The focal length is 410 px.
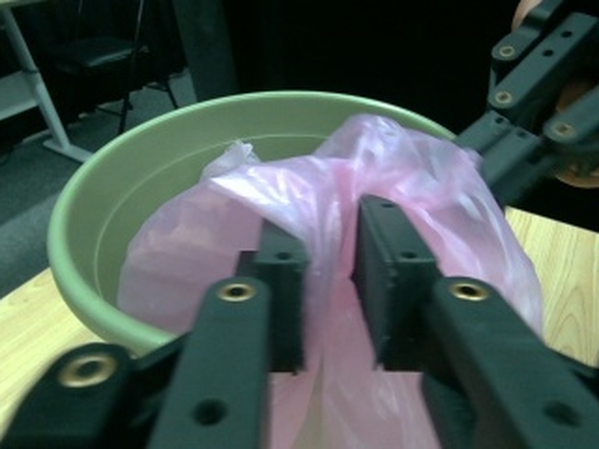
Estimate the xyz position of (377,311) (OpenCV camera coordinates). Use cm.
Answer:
(1.6, 1.8, 8.4)

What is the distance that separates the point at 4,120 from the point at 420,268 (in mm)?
2309

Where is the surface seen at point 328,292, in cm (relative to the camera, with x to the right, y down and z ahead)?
(0.7, 1.6, 9.6)

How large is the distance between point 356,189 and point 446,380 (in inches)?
2.10

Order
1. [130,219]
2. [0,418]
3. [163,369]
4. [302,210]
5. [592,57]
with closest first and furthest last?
[163,369], [302,210], [592,57], [130,219], [0,418]

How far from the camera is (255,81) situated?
1.463m

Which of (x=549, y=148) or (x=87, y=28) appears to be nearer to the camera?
(x=549, y=148)

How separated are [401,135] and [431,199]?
0.084 feet

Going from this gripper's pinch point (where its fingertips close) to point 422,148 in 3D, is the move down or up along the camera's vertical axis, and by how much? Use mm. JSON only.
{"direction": "up", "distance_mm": 30}

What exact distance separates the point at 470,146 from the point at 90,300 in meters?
0.140

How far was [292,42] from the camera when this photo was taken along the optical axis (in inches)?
47.56

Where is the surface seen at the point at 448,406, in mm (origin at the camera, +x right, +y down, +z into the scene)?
(23, 29, 63)

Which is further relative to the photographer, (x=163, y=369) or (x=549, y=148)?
(x=549, y=148)

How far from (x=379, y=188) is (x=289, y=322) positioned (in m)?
0.046

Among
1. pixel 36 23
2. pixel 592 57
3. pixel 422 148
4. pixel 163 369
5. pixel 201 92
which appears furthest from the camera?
pixel 36 23

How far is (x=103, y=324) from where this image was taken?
13.3 centimetres

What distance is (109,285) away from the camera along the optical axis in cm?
21.1

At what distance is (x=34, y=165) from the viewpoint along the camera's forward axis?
6.006 feet

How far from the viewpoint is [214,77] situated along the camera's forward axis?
1.450 m

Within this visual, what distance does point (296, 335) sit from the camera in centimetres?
8.4

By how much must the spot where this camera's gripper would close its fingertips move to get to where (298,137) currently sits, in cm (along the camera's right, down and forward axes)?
(-1.0, -7.2, 19.0)

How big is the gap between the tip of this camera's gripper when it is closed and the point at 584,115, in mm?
92

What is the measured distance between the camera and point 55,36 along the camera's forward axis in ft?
6.004

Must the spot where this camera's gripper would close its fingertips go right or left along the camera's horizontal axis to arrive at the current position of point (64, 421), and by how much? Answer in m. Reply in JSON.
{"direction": "left", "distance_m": 0.038}

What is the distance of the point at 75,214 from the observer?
198 millimetres

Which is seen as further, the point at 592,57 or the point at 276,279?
the point at 592,57
